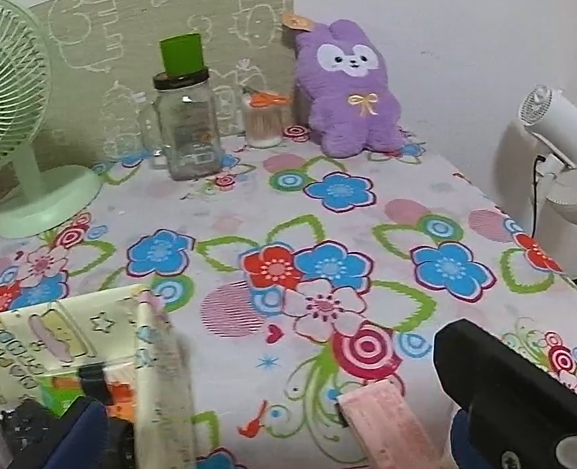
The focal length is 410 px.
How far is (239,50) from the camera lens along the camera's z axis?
590 millimetres

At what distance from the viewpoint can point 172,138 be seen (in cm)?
49.6

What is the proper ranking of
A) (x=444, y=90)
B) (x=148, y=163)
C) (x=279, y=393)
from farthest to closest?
(x=444, y=90) → (x=148, y=163) → (x=279, y=393)

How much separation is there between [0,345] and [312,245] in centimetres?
28.8

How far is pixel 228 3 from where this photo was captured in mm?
544

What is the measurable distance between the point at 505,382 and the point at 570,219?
0.793 metres

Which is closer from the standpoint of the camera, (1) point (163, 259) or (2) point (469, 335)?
(2) point (469, 335)

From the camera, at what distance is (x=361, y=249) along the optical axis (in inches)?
15.51

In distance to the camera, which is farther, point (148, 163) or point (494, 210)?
point (148, 163)

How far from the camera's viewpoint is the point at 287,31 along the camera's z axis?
1.933 feet

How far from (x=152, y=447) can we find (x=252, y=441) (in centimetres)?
11.1

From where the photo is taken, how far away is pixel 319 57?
0.549m

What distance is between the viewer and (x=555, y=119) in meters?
0.590

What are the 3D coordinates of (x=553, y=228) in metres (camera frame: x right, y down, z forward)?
(0.758, -0.037, 1.013)

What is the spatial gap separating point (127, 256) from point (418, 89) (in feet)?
1.874

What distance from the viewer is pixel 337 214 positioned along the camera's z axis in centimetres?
44.5

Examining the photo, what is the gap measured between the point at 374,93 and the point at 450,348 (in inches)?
20.46

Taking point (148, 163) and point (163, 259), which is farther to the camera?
point (148, 163)

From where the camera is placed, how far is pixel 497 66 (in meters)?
0.696

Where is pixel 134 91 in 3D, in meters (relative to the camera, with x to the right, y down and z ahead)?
(-0.233, -0.226, 0.581)

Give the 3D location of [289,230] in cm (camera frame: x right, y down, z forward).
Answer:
(0.1, -0.4, 42.5)

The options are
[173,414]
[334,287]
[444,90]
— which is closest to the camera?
[173,414]

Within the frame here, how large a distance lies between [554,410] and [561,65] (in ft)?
3.167
